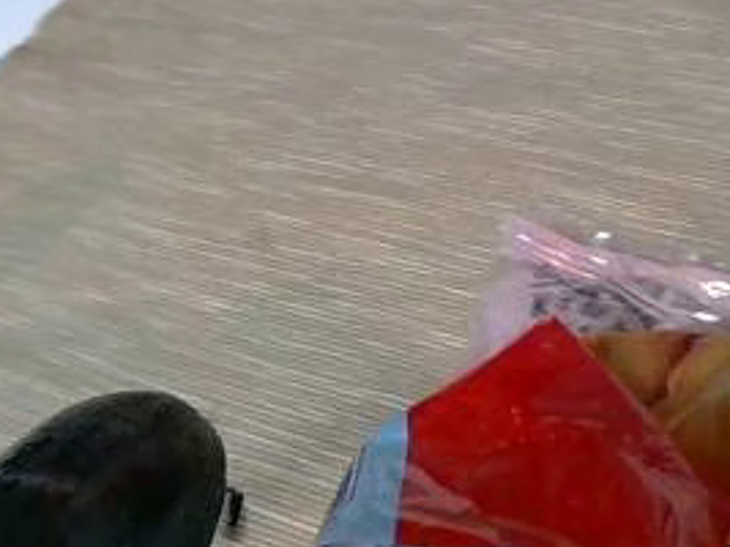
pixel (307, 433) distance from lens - 20.1 centimetres
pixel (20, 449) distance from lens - 8.4 centimetres
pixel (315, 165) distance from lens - 24.9 centimetres
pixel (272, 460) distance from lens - 19.9 centimetres
